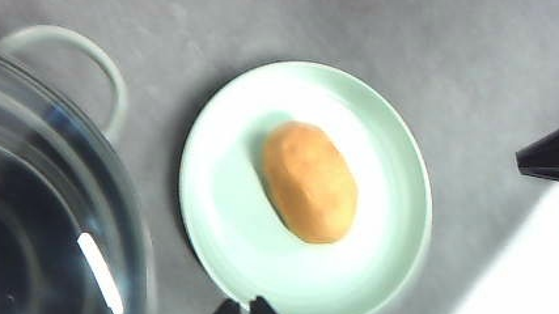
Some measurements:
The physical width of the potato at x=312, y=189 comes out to 6 cm.
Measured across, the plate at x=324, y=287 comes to 21 cm.
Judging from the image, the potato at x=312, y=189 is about 9 cm long.
